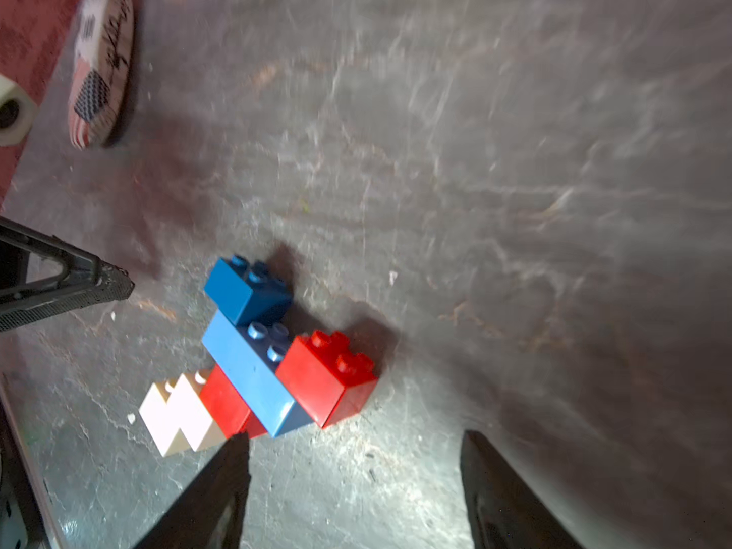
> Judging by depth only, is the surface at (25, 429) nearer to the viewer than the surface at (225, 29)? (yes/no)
no
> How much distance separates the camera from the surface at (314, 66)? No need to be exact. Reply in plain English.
Looks like 21 centimeters.
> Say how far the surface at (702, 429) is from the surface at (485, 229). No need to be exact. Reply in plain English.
It's about 9 centimeters.
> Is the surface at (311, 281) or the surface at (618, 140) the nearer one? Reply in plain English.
The nearer one is the surface at (618, 140).
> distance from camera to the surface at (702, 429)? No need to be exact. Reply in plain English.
11 centimeters.
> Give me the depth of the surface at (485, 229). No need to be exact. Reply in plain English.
15 centimeters or so.
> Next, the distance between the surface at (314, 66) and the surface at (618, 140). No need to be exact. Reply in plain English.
Around 16 centimeters.
